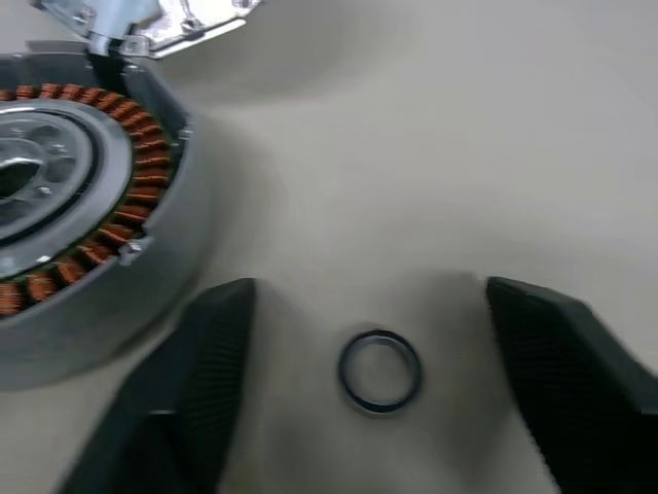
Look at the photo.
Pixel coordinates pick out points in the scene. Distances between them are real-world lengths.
measured distance the spot at (x=297, y=220) to the spot at (x=286, y=180) ... 15 millimetres
depth to the spot at (x=116, y=193) ... 91 millimetres
depth reading for the spot at (x=286, y=408) ... 87 millimetres
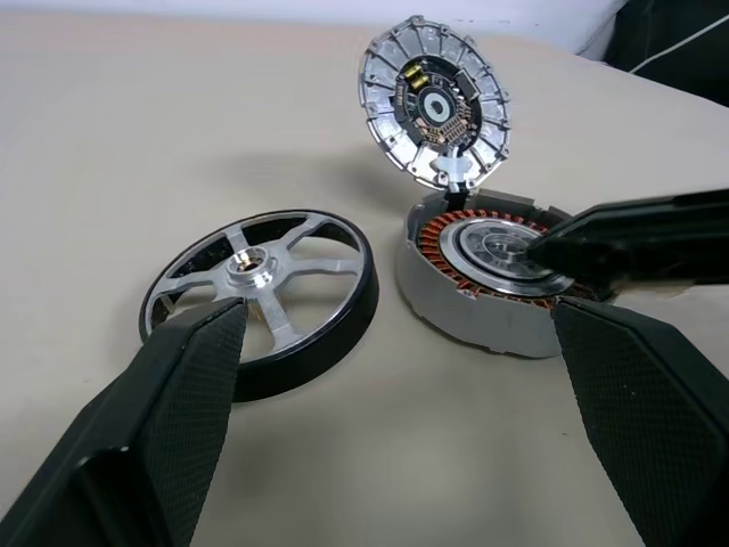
measured distance the lid seen at (x=436, y=99) to the spot at (x=679, y=410) ... 196 millimetres
depth to the lid seen at (x=436, y=99) ... 225 millimetres
depth reading for the spoked rotor seen at (x=265, y=298) ... 144 millimetres
